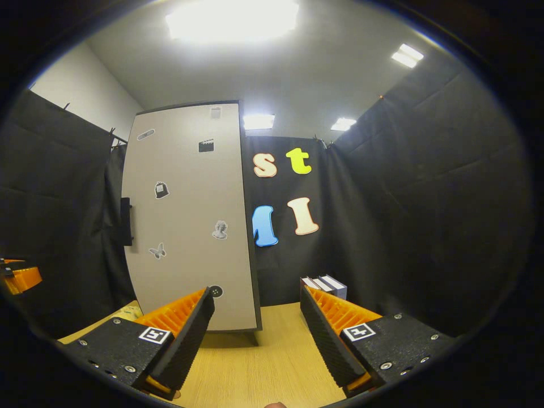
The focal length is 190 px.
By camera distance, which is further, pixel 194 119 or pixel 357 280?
pixel 357 280

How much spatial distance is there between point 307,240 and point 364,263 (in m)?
0.42

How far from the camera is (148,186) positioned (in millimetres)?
425

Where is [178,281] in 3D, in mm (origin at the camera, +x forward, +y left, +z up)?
(392, 243, -234)

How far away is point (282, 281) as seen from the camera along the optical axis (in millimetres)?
1057

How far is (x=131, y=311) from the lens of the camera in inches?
20.54

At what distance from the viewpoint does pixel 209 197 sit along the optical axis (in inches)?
18.25

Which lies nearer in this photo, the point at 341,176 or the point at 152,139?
the point at 152,139

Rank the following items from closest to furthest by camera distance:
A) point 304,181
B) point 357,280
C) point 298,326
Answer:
1. point 298,326
2. point 357,280
3. point 304,181

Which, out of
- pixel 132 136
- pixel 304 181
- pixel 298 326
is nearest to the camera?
pixel 132 136

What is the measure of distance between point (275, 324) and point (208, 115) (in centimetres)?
95.7

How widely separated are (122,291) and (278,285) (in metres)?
1.07

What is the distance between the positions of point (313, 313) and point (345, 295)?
20.01 inches

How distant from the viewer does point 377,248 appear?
87.4cm

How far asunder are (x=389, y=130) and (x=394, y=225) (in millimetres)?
574

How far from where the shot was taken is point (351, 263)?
40.58 inches

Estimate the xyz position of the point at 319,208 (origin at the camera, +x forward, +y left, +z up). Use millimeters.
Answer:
(1279, -342, -33)

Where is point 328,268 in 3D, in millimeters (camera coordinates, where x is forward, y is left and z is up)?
(1130, -394, -491)

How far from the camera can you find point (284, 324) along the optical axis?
2.038ft

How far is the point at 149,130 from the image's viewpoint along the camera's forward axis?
0.45m

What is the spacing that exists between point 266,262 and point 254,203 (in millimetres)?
450

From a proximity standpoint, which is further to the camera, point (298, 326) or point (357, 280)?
point (357, 280)

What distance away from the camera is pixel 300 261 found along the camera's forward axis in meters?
1.12
